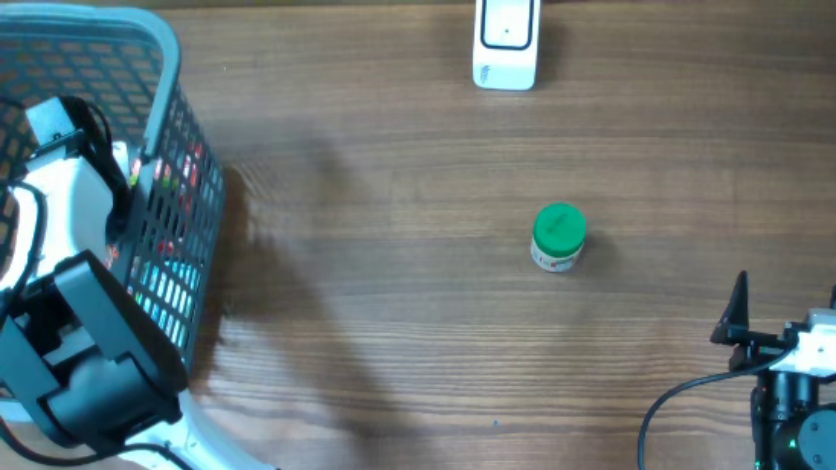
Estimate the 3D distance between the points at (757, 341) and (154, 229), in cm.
68.2
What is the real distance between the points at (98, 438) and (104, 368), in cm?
5.6
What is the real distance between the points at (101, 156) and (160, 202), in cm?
17.6
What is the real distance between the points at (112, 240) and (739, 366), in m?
0.712
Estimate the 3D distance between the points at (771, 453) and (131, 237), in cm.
73.2
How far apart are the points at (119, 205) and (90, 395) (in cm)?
29.0
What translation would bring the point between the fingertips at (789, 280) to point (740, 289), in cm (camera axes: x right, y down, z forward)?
-5.8, 0.9, -1.7
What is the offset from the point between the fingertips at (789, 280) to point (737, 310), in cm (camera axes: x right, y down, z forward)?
-6.8, 3.0, -3.5
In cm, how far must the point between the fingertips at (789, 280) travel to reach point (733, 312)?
8.7
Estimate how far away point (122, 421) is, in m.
0.517
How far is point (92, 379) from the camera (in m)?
0.497
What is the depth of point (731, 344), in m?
0.717
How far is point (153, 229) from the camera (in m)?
0.821
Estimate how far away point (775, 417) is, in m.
0.668
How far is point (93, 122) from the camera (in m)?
0.737
